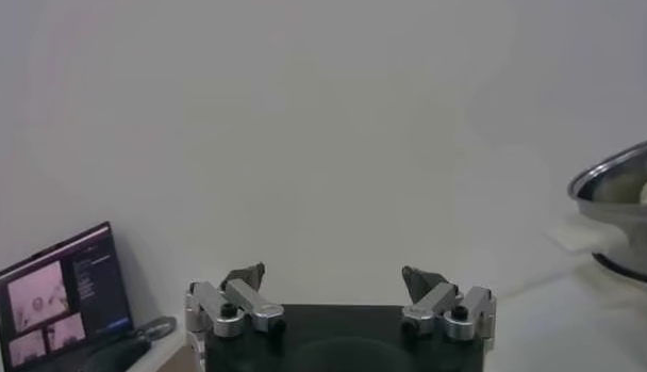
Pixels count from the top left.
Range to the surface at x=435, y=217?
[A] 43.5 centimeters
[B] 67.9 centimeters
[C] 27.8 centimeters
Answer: B
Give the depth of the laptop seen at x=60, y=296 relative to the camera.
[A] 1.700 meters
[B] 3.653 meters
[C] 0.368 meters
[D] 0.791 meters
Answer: D
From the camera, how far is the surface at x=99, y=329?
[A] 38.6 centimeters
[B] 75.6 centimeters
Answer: B
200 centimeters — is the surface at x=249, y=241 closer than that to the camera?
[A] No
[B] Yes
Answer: B
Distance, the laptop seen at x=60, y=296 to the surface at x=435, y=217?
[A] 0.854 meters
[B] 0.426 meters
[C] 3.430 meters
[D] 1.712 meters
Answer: A
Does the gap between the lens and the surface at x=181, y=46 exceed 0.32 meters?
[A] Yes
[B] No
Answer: A
